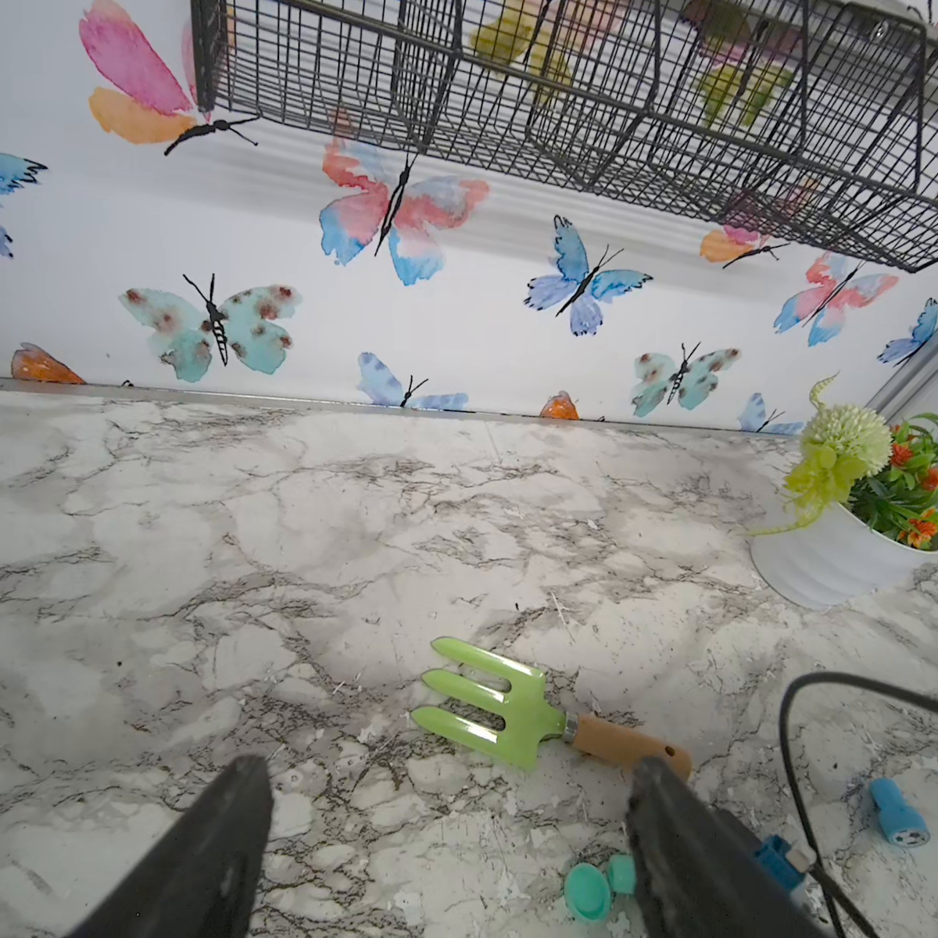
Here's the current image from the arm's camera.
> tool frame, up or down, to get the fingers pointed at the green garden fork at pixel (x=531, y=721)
Down.
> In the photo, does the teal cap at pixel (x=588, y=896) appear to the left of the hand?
No.
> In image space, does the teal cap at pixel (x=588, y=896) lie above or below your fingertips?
Below.
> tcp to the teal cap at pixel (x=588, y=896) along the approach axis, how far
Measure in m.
0.108 m.
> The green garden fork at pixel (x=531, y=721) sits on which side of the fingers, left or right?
Right.
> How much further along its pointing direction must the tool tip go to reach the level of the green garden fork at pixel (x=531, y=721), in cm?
19.7 cm.
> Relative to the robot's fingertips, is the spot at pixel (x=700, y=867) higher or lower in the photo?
Lower.
